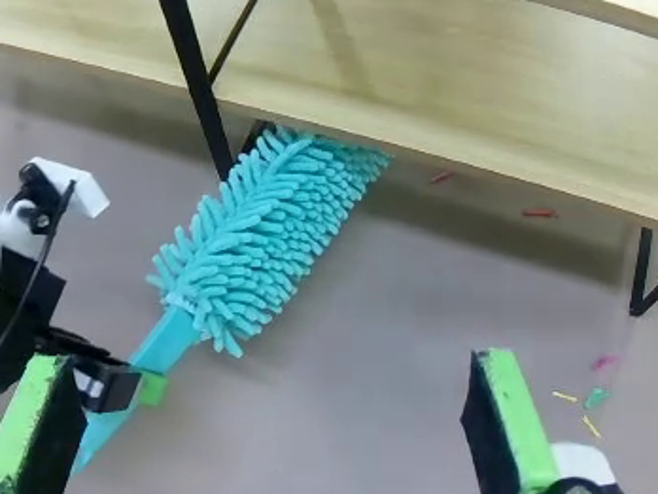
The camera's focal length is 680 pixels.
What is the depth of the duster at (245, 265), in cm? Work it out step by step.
Physical size ≈ 9.5 cm
Edges: (192, 221), (287, 301)
Size in the image = sqrt((287 - 192)^2 + (301 - 221)^2) = 124 px
Depth = focal length * physical size / size in the image = 680 * 9.5 / 124 = 52.1 cm
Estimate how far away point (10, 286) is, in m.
0.352
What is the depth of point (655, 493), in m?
0.474
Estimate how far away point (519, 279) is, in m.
0.585
